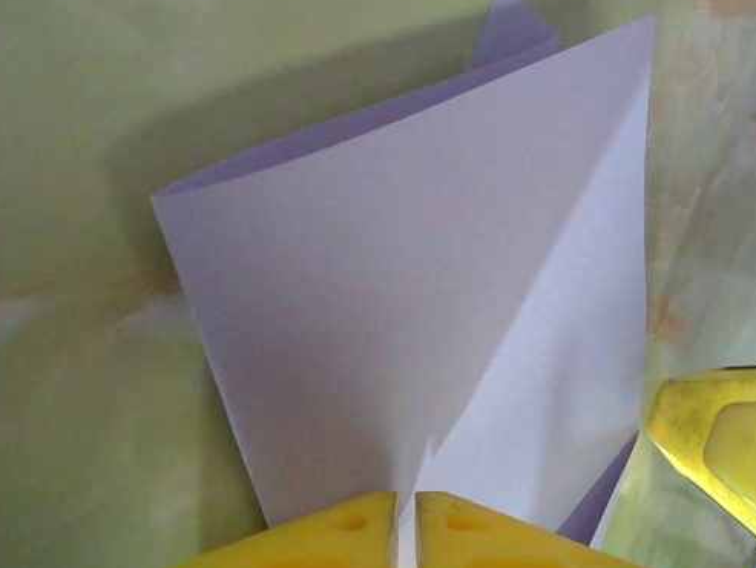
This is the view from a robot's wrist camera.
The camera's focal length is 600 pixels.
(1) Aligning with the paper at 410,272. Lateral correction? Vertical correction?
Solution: right 0.0cm, then up 3.3cm
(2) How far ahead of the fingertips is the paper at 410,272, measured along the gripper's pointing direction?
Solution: 0.9cm
